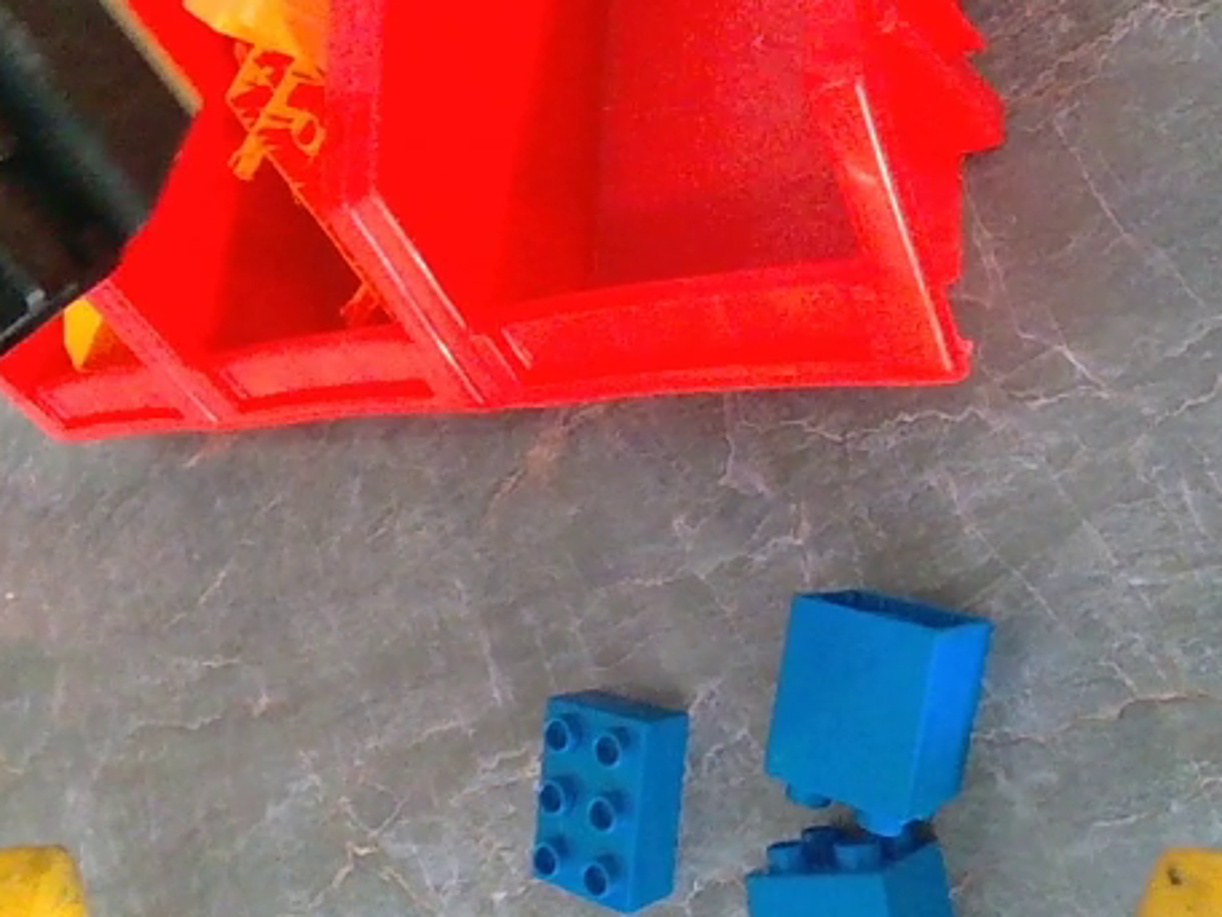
<question>Please work out how wide the blue lego at pixel (612, 749) is. Measure in millimetres. Number only.</question>
<answer>35</answer>
<question>Tell me the distance between the camera and the blue brick at pixel (880, 682). Measure in millimetres. Number only.</question>
<answer>203</answer>
<question>Give the depth of the blue lego at pixel (612, 749) relative to the camera. Measure in millimetres. Number only.</question>
<answer>258</answer>
<question>So how long's the blue lego at pixel (612, 749) (millimetres)? Number only.</question>
<answer>50</answer>
